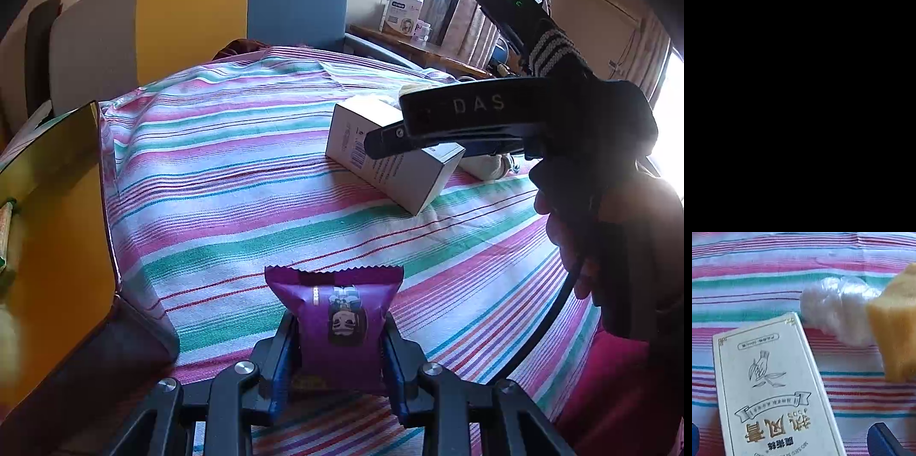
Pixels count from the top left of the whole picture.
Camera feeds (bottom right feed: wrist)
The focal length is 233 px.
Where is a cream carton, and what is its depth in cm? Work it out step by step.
Location: (778, 412)
Opposite edges: (721, 429), (827, 397)
Apparent span = √((827 − 721)² + (429 − 397)²) = 111 px
True span ≈ 5.1 cm
Distance from the camera = focal length × true span / apparent span = 233 × 5.1 / 111 = 10.7 cm
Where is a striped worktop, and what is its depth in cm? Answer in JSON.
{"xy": [746, 276], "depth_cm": 22.7}
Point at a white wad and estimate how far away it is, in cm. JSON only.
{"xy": [833, 314], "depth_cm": 15.8}
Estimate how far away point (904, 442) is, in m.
0.13
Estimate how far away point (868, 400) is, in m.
0.15
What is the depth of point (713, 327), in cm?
20.0
